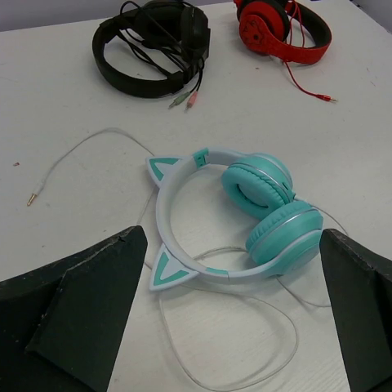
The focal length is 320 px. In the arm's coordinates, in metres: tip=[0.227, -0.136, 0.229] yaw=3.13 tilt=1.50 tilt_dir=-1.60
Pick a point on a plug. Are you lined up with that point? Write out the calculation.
Plug: pixel (33, 197)
Where the gripper would land if lowered straight down: (199, 337)
Offset right in the image ≈ -0.208 m
Offset up in the image ≈ 0.144 m
Image right, in the arm's axes = (cos(yaw), sin(yaw)) = (cos(3.13), sin(3.13)) = (-1.000, 0.012)
Image up, in the arm's axes = (-sin(yaw), cos(yaw)) = (-0.012, -1.000)
Move = offset right × image right + offset up × image up = -0.208 × (-1.000, 0.012) + 0.144 × (-0.012, -1.000) = (0.206, -0.146) m
Target = tip + move = (0.227, -0.136) + (0.206, -0.146) = (0.433, -0.282) m
Length of the move = √(0.206² + (-0.146)²) = 0.252 m
Lined up (within 0.02 m)? 0.252 ≥ 0.02, so no
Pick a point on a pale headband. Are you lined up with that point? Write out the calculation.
Pale headband: pixel (169, 214)
Where the gripper would land if lowered straight down: (199, 337)
Offset right in the image ≈ -0.048 m
Offset up in the image ≈ 0.132 m
Image right, in the arm's axes = (cos(yaw), sin(yaw)) = (cos(3.13), sin(3.13)) = (-1.000, 0.012)
Image up, in the arm's axes = (-sin(yaw), cos(yaw)) = (-0.012, -1.000)
Move = offset right × image right + offset up × image up = -0.048 × (-1.000, 0.012) + 0.132 × (-0.012, -1.000) = (0.046, -0.133) m
Target = tip + move = (0.227, -0.136) + (0.046, -0.133) = (0.273, -0.269) m
Length of the move = √(0.046² + (-0.133)²) = 0.141 m
Lined up (within 0.02 m)? 0.141 ≥ 0.02, so no
